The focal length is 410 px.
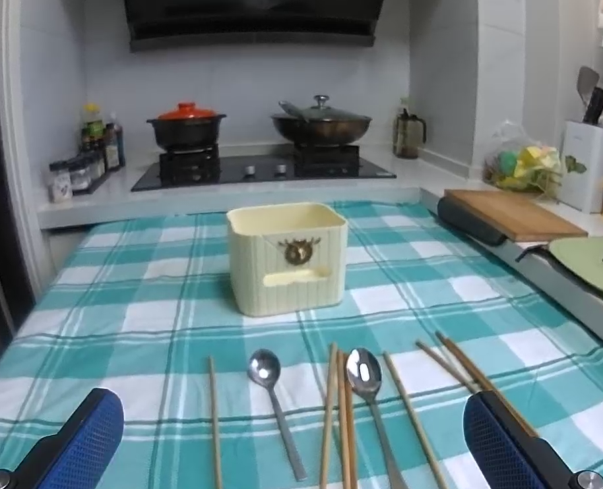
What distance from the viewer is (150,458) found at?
32.2 cm

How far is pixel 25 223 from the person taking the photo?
0.837m

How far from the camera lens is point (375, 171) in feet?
3.957

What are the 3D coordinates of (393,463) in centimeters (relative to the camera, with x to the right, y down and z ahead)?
(8.5, 19.7, 32.5)

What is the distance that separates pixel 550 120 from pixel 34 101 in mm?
1445

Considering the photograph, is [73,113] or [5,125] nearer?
[5,125]

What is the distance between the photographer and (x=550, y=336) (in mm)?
503

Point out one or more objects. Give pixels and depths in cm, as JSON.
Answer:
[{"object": "larger spoon", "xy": [376, 418], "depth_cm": 37.8}, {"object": "checked tablecloth", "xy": [161, 302], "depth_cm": 59.3}, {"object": "cream utensil holder", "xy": [287, 258], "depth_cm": 54.3}, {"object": "small spoon", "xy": [276, 416], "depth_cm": 38.4}]

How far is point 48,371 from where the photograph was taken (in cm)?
42.3

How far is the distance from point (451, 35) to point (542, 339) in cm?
108.1

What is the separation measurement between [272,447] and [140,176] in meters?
1.059

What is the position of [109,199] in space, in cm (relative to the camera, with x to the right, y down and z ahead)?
(-49.3, -12.4, 96.5)

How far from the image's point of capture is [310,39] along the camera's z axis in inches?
54.84

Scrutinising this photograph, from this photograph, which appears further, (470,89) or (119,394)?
(470,89)

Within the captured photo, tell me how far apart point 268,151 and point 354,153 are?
394mm

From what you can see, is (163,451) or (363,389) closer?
(163,451)

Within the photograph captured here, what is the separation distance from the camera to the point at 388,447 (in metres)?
0.343

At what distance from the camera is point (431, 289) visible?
642 millimetres
